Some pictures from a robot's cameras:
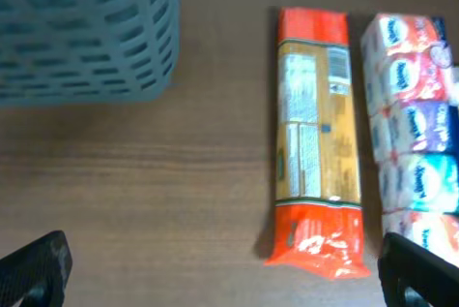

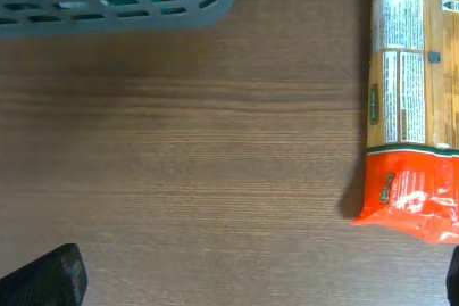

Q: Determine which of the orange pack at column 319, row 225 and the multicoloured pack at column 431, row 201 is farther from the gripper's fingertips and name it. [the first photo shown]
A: multicoloured pack
